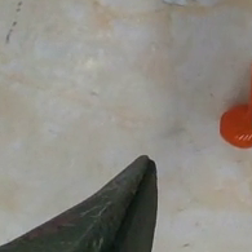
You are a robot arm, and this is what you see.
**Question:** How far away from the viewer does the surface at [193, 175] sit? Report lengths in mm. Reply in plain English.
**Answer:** The depth of the surface at [193, 175] is 197 millimeters.

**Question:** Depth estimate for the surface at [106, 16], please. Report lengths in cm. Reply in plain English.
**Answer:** The camera is separated from the surface at [106, 16] by 17.7 centimeters.

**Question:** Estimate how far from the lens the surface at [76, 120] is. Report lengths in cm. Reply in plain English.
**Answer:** From where the picture was taken, the surface at [76, 120] is about 19.5 centimeters away.

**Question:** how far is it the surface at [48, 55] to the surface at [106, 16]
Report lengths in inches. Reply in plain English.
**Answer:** The distance of the surface at [48, 55] from the surface at [106, 16] is about 1.0 inches.

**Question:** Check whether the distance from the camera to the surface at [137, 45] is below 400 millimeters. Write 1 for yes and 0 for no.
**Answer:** 1

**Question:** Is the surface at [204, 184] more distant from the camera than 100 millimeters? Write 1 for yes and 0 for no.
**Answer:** 1

